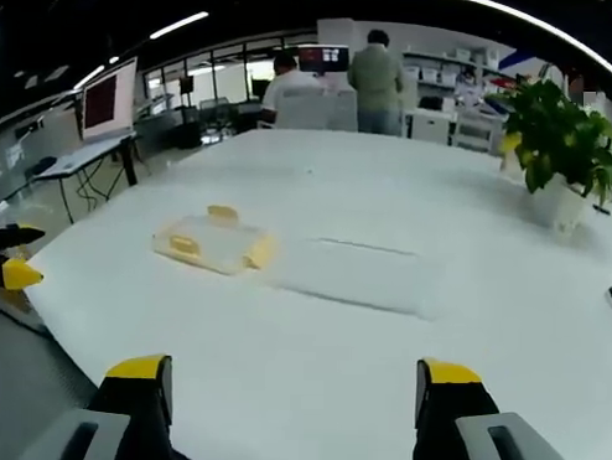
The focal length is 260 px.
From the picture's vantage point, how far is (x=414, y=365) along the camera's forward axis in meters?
0.200

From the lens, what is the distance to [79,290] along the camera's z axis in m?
0.274

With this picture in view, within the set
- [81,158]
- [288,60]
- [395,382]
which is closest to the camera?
[395,382]

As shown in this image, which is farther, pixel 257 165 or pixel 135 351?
pixel 257 165

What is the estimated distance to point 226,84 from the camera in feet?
17.019

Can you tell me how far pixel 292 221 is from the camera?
1.389 feet

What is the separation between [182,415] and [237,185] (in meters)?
0.492

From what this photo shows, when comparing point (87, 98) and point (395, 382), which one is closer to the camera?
point (395, 382)

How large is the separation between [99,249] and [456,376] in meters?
0.519

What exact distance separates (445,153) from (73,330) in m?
1.132

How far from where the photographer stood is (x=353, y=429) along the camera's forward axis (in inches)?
6.05

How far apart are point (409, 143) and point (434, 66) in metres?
4.905

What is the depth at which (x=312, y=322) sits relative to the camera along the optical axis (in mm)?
249

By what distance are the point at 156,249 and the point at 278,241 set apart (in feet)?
0.629

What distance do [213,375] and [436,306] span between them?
0.240 m

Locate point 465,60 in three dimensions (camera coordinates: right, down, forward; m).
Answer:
(3.334, -3.542, 3.834)

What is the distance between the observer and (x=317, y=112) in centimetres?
144.4

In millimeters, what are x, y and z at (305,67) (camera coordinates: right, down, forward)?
(24, -2079, 2901)

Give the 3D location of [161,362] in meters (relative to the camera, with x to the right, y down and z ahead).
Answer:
(-0.057, 0.052, 0.083)

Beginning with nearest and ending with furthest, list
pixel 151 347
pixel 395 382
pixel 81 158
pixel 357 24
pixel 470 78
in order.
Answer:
pixel 395 382, pixel 151 347, pixel 81 158, pixel 470 78, pixel 357 24

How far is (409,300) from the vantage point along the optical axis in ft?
0.885

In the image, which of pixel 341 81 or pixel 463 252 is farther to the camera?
pixel 341 81

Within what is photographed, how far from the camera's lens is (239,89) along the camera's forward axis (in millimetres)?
5286
